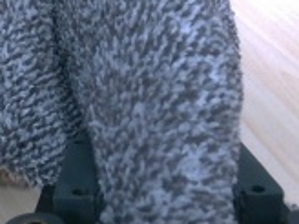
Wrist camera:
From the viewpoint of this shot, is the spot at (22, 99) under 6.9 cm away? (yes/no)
No
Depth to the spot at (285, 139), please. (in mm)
259 mm
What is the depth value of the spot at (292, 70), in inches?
11.4 in
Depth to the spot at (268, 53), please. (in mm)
298 mm
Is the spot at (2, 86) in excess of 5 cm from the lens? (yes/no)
Yes
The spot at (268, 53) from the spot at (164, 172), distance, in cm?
24.5 cm
